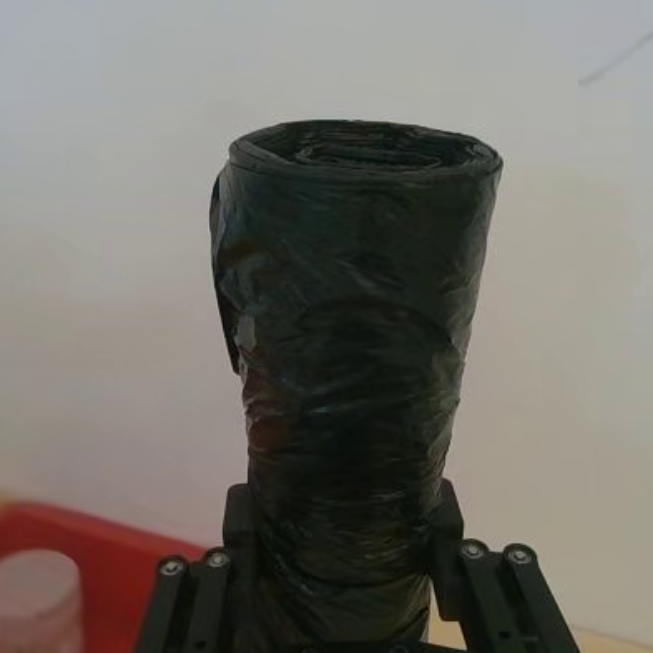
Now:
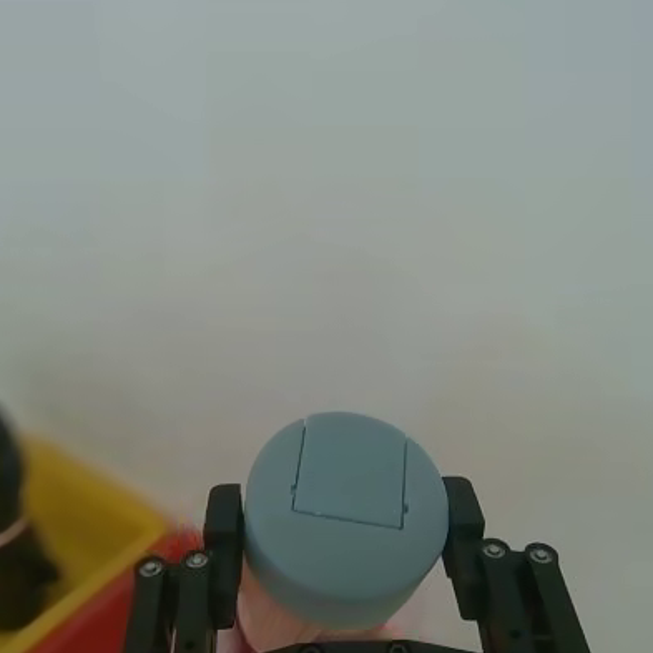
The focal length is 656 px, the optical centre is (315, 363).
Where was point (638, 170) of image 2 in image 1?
[355, 67]
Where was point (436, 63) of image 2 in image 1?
[200, 3]
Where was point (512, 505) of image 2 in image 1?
hidden
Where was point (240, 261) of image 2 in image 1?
[53, 205]
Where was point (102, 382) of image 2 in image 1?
out of view
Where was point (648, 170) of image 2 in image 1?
[361, 66]
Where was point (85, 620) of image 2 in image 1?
out of view
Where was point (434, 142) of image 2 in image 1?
[207, 68]
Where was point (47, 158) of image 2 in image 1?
out of view
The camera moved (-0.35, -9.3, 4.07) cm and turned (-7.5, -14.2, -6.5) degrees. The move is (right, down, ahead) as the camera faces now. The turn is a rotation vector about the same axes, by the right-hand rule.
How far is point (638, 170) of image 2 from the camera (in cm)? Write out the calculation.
Match in image 1: (355, 67)
Lens distortion: small
Without the rotation = (355, 67) rotated by (7.5, 14.2, 6.5) degrees = (578, -47)
Shift in y = -47 - 170 = -217 px
Pixels from centre = -47 - 363 = -410 px
Depth = (focal length * move down - pixels from centre * move ahead) / shift = (656 * (-9.3) - (-410) * 4.07) / (-217) = (-6100.8 - (-1668.7)) / (-217) = -4432.1 / (-217) = 20.4 cm
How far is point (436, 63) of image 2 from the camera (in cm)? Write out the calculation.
Match in image 1: (200, 3)
Lens distortion: small
Without the rotation = (200, 3) rotated by (7.5, 14.2, 6.5) degrees = (411, -118)
Shift in y = -118 - 63 = -181 px
Pixels from centre = -118 - 363 = -481 px
Depth = (focal length * move down - pixels from centre * move ahead) / shift = (656 * (-9.3) - (-481) * 4.07) / (-181) = (-6100.8 - (-1957.67)) / (-181) = -4143.13 / (-181) = 22.9 cm
